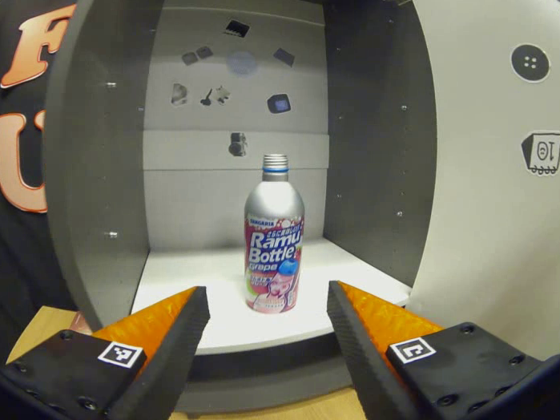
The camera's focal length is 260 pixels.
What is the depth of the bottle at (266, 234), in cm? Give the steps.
Real span ≈ 5.7 cm
Edges: (244, 234), (303, 234)
Apparent span = 303 - 244 = 59 px
Depth = focal length * real span / apparent span = 260 * 5.7 / 59 = 25.1 cm
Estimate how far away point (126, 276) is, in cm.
24.6
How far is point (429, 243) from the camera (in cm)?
24.9
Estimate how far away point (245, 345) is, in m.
0.194
